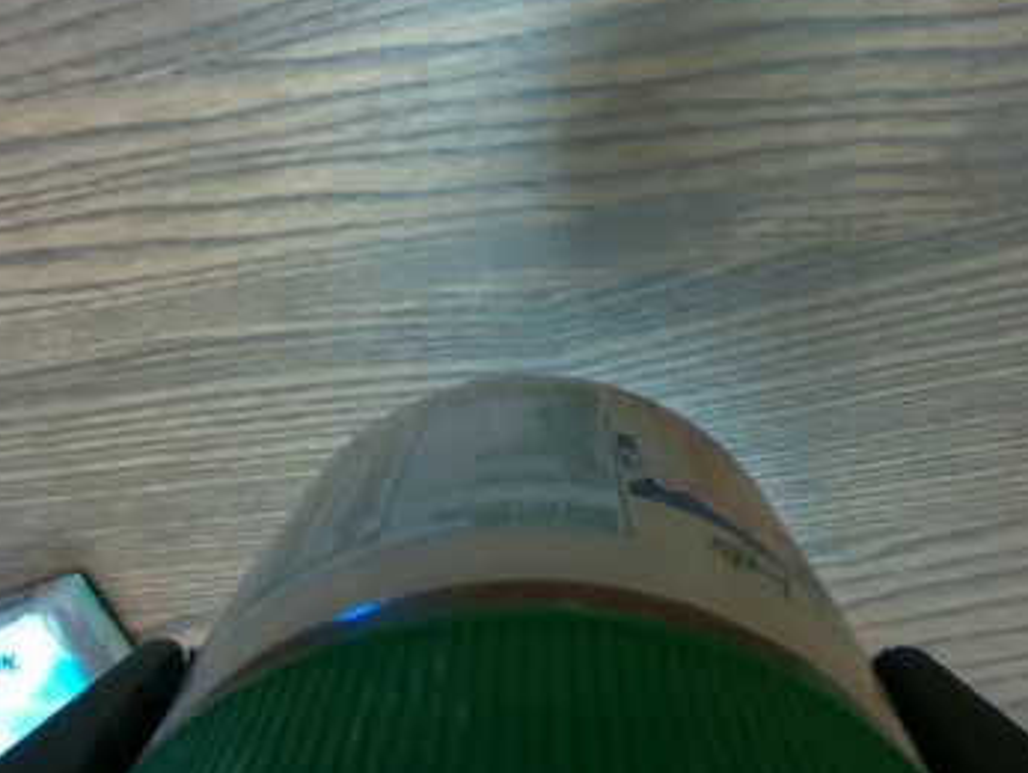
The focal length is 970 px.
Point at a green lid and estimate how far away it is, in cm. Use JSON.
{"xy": [565, 738], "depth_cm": 5.9}
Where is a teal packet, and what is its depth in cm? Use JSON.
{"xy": [31, 646], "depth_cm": 28.4}
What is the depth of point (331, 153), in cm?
24.8
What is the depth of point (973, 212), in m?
0.24
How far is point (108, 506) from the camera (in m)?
0.30
